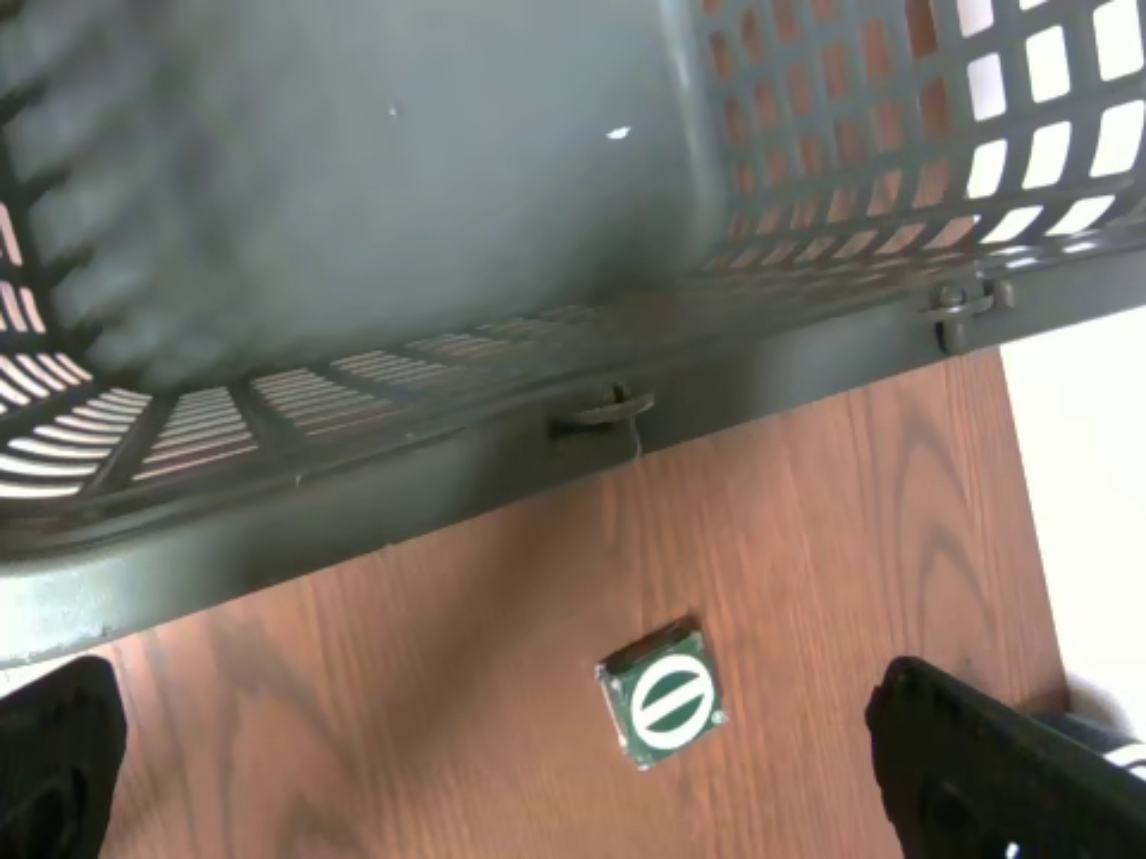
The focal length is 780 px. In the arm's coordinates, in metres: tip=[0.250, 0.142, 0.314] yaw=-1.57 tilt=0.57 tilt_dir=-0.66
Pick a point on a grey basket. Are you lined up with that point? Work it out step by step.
Grey basket: at (228, 282)
Spot straight below the gripper: (257, 485)
Gap right in the picture ≈ -0.016 m
Gap up in the picture ≈ 0.098 m
Picture right, in the arm's axes = (cos(yaw), sin(yaw)) = (cos(-1.57), sin(-1.57)) = (0.001, -1.000)
Picture up, in the arm's axes = (-sin(yaw), cos(yaw)) = (1.000, 0.001)
Move = gap right × picture right + gap up × picture up = -0.016 × (0.001, -1.000) + 0.098 × (1.000, 0.001) = (0.098, 0.016) m
Goal = tip + move = (0.250, 0.142) + (0.098, 0.016) = (0.348, 0.158) m
Distance to move = √(0.098² + 0.016²) = 0.099 m
Lined up (within 0.02 m)? 0.099 ≥ 0.02, so no
